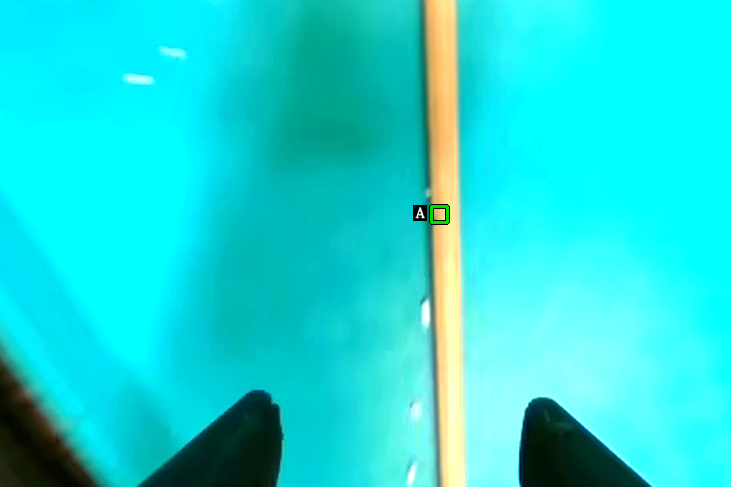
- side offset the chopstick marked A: Right by 0.9 centimeters.
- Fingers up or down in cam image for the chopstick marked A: Up.
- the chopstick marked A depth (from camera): 13.7 centimeters.
